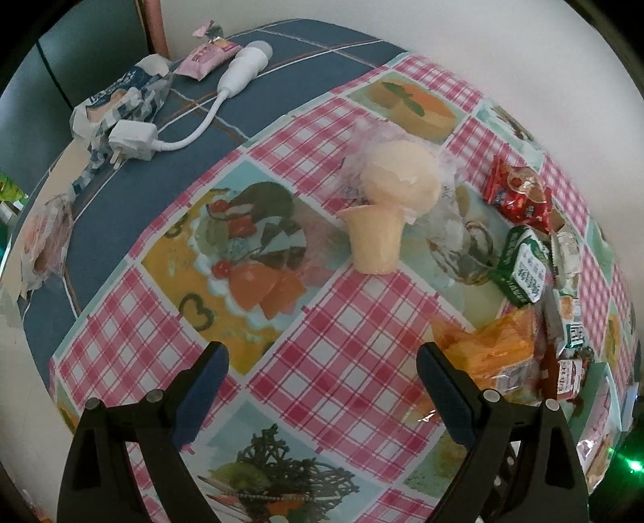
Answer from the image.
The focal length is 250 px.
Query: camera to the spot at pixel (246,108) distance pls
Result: 196 mm
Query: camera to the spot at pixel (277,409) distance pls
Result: 130 mm
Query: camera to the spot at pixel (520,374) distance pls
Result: 114 mm
